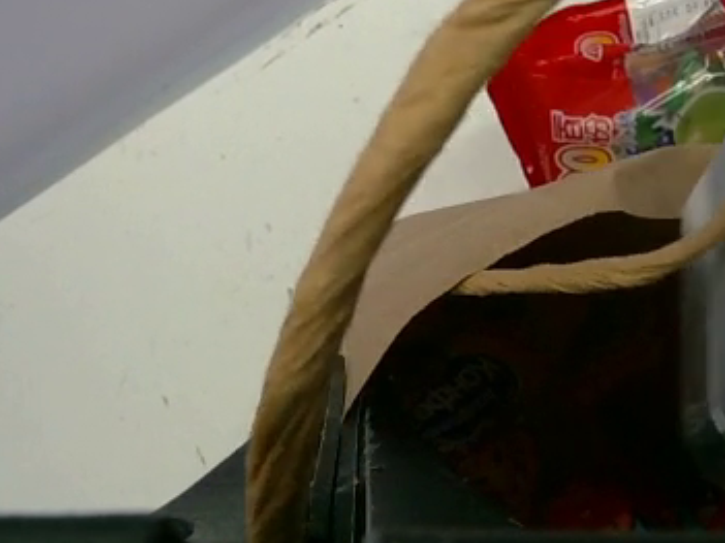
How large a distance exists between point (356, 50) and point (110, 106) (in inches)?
8.21

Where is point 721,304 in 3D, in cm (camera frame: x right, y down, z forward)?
(3.7, 0.3, 8.2)

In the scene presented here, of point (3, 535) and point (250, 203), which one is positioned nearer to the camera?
point (3, 535)

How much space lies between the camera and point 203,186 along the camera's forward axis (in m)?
0.588

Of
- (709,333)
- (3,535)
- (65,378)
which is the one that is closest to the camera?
(3,535)

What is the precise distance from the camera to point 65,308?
1.922ft

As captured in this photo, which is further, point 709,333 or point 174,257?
point 174,257

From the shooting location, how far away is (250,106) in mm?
603

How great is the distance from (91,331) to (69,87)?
197 mm

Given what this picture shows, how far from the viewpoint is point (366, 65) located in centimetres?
58.2

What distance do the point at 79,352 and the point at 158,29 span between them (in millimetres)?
252

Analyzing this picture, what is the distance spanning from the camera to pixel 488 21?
56mm

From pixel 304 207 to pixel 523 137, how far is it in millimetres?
199

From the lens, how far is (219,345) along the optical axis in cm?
52.8

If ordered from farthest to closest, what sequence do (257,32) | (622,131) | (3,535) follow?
(257,32)
(622,131)
(3,535)

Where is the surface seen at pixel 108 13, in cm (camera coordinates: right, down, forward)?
(-18.6, -18.9, 59.6)

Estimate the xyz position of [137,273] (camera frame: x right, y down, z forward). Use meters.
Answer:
(-0.159, 0.001, 0.576)

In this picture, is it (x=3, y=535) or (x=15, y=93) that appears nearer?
(x=3, y=535)

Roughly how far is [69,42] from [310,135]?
196 millimetres

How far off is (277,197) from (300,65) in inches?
4.41

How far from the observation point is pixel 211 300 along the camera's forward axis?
0.545m

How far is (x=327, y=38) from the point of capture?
60.6 cm

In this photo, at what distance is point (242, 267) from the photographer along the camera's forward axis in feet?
1.795
